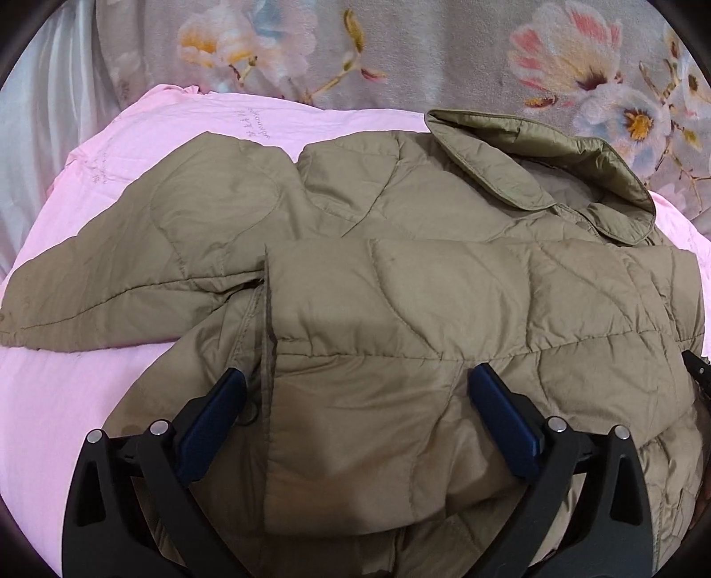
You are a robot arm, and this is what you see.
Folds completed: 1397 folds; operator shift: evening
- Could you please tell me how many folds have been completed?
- 1397 folds
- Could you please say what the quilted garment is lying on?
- On a pink sheet.
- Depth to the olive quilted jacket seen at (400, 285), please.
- 13 centimeters
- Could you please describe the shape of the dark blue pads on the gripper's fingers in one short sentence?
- The dark blue pads look roughly like rounded rectangles.
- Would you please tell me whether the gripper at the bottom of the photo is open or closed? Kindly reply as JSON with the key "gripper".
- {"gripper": "open"}
